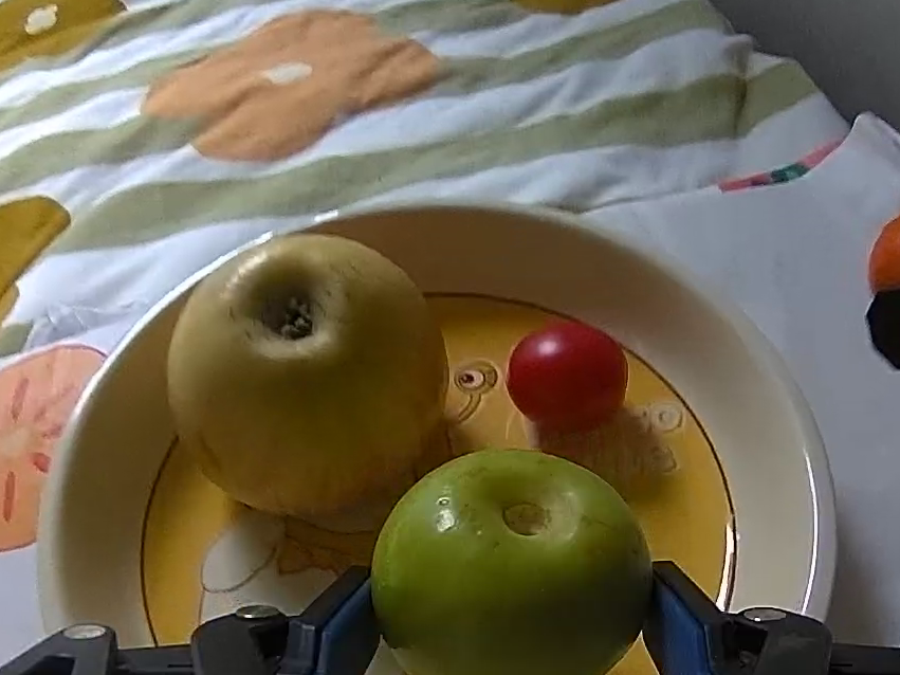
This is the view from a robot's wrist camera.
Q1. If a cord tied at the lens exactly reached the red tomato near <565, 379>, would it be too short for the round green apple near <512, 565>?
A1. no

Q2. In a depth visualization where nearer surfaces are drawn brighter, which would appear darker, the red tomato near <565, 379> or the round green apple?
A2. the red tomato

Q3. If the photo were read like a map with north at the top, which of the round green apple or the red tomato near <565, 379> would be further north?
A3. the red tomato

